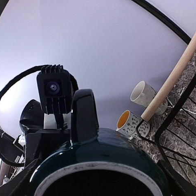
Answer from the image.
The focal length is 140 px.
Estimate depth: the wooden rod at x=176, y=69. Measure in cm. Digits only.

23.3

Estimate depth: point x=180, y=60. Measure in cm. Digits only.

22.9

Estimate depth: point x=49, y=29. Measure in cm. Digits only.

57.8

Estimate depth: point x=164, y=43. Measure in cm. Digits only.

60.0

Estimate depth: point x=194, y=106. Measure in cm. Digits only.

37.6

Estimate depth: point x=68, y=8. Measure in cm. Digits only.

55.3

